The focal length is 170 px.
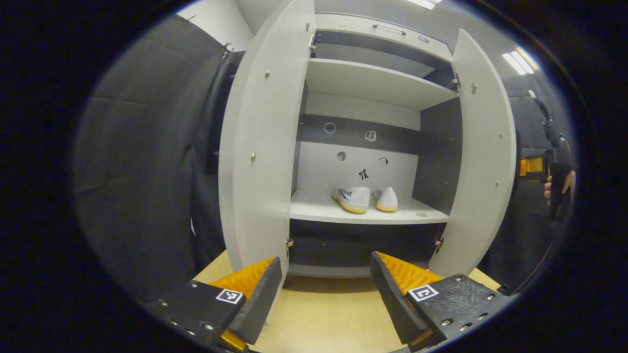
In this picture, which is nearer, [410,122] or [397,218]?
[397,218]

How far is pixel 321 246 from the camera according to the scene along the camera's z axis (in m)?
0.581

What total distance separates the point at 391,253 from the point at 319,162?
490 mm

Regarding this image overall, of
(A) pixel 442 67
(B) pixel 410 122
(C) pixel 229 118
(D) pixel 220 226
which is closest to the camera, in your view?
(C) pixel 229 118

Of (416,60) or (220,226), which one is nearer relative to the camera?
(416,60)

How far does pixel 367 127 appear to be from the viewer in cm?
62.8

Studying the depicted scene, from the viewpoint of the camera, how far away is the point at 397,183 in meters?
0.666

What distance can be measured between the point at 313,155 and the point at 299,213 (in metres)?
0.298

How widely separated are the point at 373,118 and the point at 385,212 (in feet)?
1.378

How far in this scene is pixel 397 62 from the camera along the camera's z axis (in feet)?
1.514

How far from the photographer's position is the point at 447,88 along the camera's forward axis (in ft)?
1.118

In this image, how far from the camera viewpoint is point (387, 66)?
511 mm

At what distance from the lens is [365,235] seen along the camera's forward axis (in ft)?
2.156

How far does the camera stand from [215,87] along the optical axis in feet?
2.579

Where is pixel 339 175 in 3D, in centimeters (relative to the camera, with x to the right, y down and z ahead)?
(10.0, -0.2, 66.4)

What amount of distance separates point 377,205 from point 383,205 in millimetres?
28

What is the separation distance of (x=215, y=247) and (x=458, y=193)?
1312 mm

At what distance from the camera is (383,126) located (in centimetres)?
62.4

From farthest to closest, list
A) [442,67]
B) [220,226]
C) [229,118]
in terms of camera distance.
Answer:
[220,226] > [442,67] > [229,118]

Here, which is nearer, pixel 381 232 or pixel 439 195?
pixel 439 195

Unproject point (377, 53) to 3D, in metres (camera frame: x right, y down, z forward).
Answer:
(0.227, -0.523, 0.433)

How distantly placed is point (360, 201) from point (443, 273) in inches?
16.93

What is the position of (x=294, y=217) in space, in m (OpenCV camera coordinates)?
(-0.052, 0.124, 0.433)
